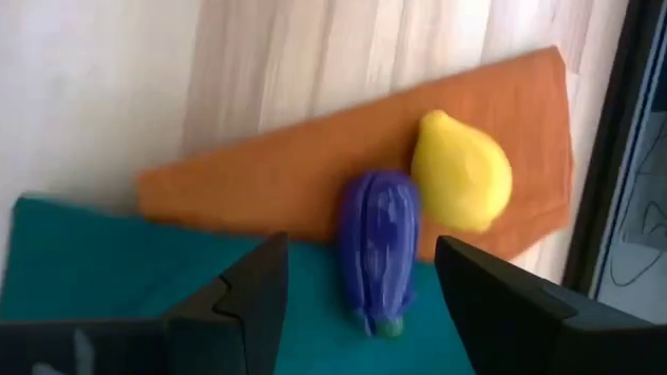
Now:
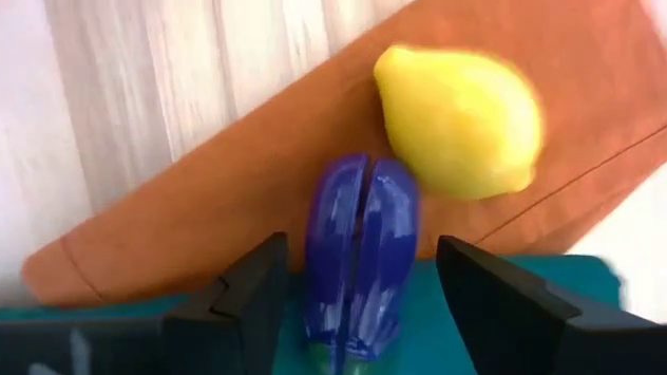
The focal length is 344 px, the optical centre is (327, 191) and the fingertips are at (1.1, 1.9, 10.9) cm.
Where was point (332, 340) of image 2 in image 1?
[360, 308]
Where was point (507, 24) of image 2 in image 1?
[500, 116]
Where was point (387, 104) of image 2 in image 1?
[421, 147]
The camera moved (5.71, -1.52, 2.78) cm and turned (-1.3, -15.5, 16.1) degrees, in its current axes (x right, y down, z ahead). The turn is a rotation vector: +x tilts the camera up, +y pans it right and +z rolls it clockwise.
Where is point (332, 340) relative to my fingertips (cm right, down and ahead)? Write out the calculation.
Same point in image 1: (360, 308)
Lens distortion: small
Corrected for the turn = (360, 308) rotated by (1.3, 15.5, -16.1) degrees = (491, 280)
Parallax in x = 491 − 332 = 159 px
Pixels from centre = 491 − 327 = 164 px
Depth = (focal length × move right − pixels from centre × move ahead) ÷ parallax = (344 × 5.71 − 164 × 2.78) ÷ 159 = (1964.24 − 455.92) ÷ 159 = 1508.32 ÷ 159 = 9.5 cm
Right of the camera = (x − centre x) × depth ÷ focal length = (332 − 327) × 9.5 ÷ 344 = 0.1 cm
Down from the camera = (y − centre y) × depth ÷ focal length = (340 − 191) × 9.5 ÷ 344 = 4.1 cm
Offset = (right, down, depth) − fingertips = (0.1, 4.1, 9.5) − (1.1, 1.9, 10.9) = (-1.0, 2.2, -1.4) cm
Would closing now pinch that exact spot? maybe
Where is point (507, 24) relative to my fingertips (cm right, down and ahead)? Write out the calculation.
Same point in image 1: (500, 116)
Lens distortion: small
Corrected for the turn = (500, 116) rotated by (1.3, 15.5, -16.1) degrees = (602, 24)
Parallax in x = 602 − 507 = 95 px
Pixels from centre = 602 − 327 = 275 px
Depth = (focal length × move right − pixels from centre × move ahead) ÷ parallax = (344 × 5.71 − 275 × 2.78) ÷ 95 = (1964.24 − 764.5) ÷ 95 = 1199.74 ÷ 95 = 12.6 cm
Right of the camera = (x − centre x) × depth ÷ focal length = (507 − 327) × 12.6 ÷ 344 = 6.6 cm
Down from the camera = (y − centre y) × depth ÷ focal length = (24 − 191) × 12.6 ÷ 344 = -6.1 cm
Offset = (right, down, depth) − fingertips = (6.6, -6.1, 12.6) − (1.1, 1.9, 10.9) = (5.5, -8.0, 1.7) cm
Would closing now pinch that exact spot? no
